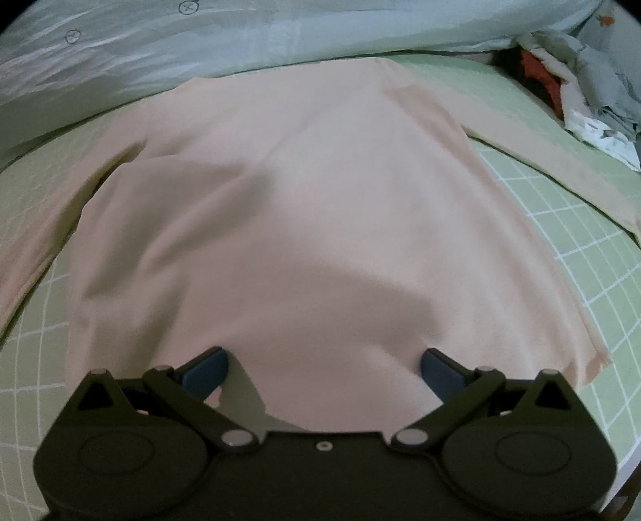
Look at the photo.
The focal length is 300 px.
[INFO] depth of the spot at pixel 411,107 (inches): 10.9
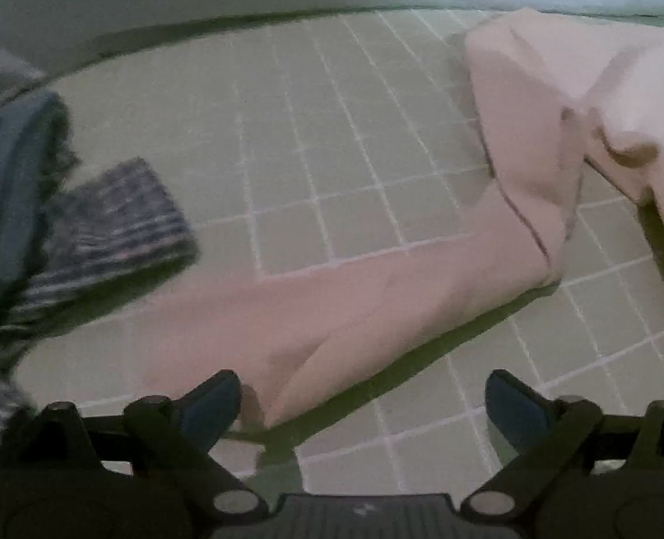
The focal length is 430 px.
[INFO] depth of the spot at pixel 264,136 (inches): 10.6
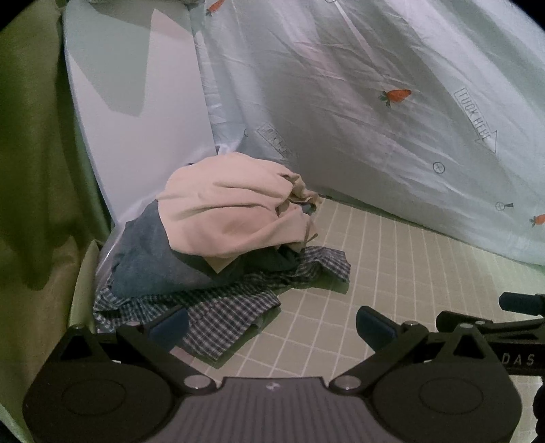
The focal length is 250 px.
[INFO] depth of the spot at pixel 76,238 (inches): 14.0
